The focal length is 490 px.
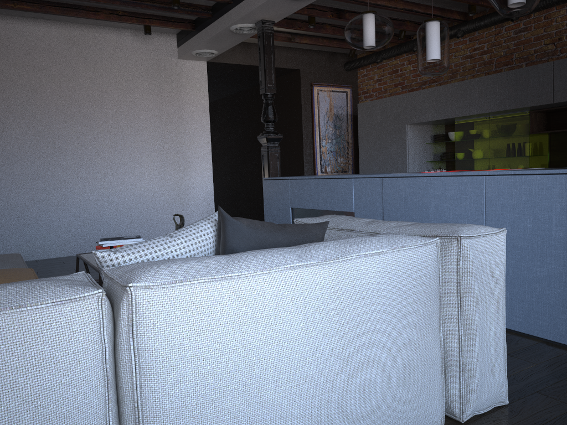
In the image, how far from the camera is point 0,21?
5.36m

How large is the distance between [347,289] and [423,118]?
4988 millimetres

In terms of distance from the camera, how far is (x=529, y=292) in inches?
96.8

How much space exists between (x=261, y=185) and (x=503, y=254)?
280 inches

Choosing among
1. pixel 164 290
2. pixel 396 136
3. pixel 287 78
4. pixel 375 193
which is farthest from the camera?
pixel 287 78

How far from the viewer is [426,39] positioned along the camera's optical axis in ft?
9.96

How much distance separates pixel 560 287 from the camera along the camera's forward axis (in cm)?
232

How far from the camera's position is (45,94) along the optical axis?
18.5 ft

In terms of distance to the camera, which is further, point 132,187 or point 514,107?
point 132,187

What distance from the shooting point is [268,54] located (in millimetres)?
4912

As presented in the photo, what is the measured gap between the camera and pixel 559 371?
2068mm

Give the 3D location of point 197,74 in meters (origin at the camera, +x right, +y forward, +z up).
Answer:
(-1.15, 6.55, 1.88)

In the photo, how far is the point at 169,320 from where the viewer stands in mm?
1128

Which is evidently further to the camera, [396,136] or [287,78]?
[287,78]

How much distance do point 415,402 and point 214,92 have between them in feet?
27.0

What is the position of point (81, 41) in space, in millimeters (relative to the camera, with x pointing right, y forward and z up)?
(-2386, 5790, 2052)

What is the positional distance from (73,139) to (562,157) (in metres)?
5.50

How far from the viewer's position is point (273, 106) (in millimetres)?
4975

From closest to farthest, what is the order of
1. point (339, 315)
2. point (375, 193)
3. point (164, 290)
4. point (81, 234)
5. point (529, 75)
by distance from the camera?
1. point (164, 290)
2. point (339, 315)
3. point (375, 193)
4. point (529, 75)
5. point (81, 234)

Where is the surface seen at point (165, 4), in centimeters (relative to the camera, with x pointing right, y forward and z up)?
(-123, 510, 219)

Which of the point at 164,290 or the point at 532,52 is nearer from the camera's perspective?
the point at 164,290

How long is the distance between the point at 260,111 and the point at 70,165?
366 cm

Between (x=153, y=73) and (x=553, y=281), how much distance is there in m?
5.33
